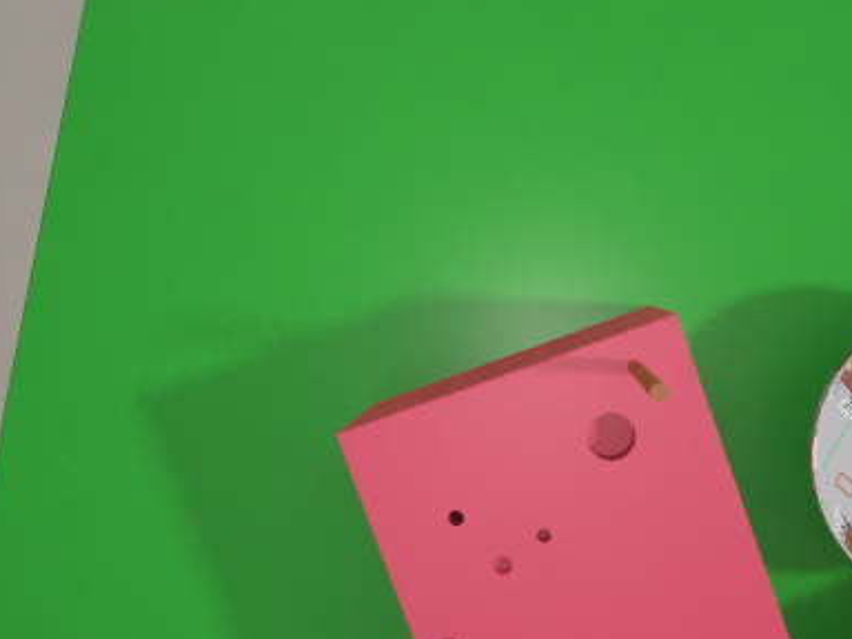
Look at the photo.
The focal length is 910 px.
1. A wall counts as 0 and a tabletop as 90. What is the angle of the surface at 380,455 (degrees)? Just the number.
90
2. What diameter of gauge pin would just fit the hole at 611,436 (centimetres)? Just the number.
1.5
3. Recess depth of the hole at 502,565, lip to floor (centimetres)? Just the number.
0.3
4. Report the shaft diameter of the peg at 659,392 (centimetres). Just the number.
0.5
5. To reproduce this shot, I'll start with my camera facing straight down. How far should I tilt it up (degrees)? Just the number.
8
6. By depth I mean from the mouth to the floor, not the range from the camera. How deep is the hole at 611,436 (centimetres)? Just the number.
0.9
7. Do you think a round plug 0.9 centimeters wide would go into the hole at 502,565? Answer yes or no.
No
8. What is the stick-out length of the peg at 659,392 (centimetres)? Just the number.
5.9
